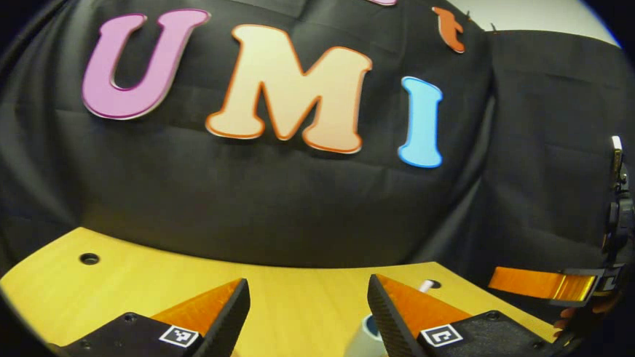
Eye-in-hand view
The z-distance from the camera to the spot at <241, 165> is 46.4 centimeters.
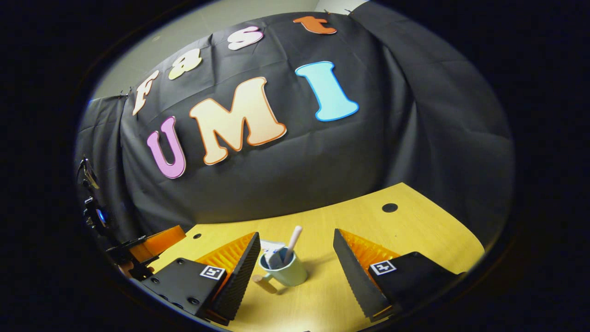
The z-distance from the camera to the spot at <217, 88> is 48.2 centimeters.
